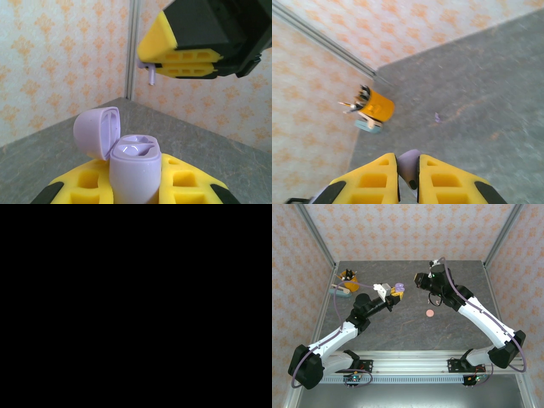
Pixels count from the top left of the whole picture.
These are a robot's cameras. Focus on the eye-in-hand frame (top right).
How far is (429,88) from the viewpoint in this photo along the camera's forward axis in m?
0.57

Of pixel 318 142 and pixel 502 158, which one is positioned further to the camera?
pixel 318 142

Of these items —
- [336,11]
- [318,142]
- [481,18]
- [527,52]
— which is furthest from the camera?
[318,142]

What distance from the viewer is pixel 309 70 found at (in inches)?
26.25

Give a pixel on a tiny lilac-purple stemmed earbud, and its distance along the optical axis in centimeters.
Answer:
[408, 163], 9.1 centimeters

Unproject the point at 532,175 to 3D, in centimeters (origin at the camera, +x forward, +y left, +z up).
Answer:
(31.0, -23.2, -14.2)

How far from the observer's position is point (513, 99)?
38.6 centimetres

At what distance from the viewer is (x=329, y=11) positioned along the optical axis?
23.00 inches

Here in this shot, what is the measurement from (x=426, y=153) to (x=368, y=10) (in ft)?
1.62

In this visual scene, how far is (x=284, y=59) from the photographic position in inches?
23.88

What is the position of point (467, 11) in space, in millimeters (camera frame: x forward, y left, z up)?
(485, -171, 263)

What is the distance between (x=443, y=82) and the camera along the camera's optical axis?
542mm

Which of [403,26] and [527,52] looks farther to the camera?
[403,26]

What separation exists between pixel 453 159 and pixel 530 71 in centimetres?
28.0

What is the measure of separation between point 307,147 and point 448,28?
674 mm

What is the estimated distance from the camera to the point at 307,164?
0.62m

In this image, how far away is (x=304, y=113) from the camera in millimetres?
636

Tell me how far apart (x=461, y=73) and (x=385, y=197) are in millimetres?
499
